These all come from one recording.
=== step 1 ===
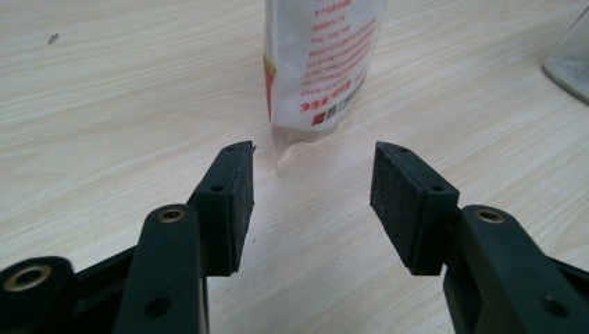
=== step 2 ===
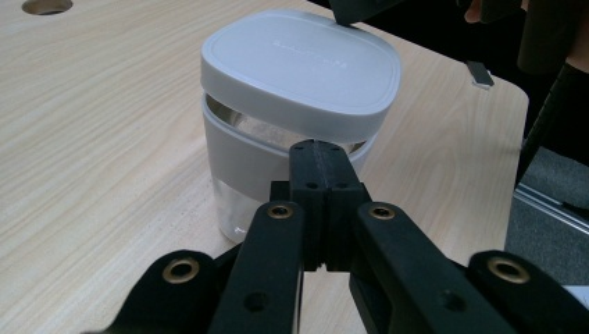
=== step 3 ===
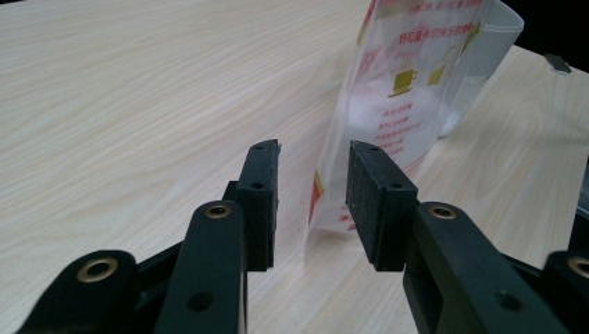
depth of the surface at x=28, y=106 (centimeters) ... 24.8
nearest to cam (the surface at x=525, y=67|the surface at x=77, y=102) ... surface at x=77, y=102
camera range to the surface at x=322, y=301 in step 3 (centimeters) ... 17.2
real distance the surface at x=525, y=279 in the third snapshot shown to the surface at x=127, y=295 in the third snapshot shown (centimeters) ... 8.1
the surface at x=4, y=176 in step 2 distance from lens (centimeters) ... 20.3
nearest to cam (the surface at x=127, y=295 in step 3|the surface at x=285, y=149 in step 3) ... surface at x=127, y=295 in step 3
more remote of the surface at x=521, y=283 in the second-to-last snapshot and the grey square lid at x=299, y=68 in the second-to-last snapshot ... grey square lid at x=299, y=68 in the second-to-last snapshot
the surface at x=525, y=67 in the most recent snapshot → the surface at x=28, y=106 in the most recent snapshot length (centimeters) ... 56.2
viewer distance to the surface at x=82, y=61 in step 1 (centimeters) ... 22.3
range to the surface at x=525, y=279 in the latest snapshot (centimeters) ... 6.5
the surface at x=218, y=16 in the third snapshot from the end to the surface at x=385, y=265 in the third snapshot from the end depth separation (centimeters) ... 12.8
